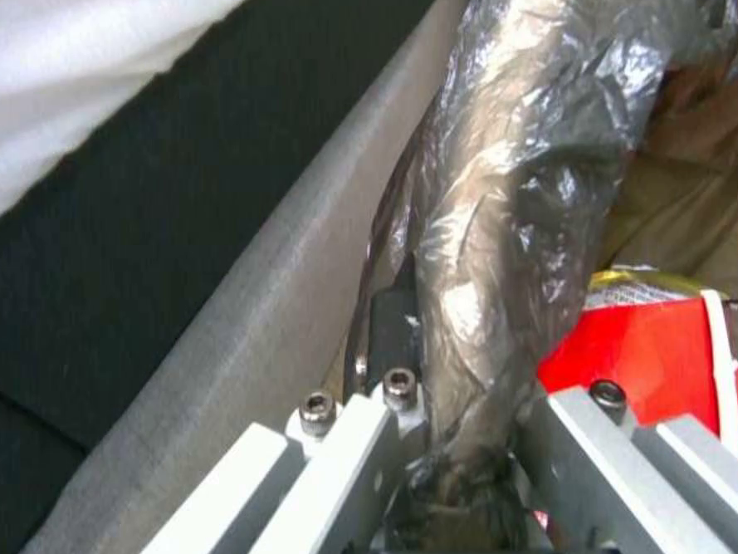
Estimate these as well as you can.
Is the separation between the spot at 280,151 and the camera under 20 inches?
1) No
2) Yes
2
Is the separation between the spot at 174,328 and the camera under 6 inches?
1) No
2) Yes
1
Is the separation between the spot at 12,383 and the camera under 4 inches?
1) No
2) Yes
1
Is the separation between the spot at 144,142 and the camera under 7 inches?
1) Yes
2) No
2
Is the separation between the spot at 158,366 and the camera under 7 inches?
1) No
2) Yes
1
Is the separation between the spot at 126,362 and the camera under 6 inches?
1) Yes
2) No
2
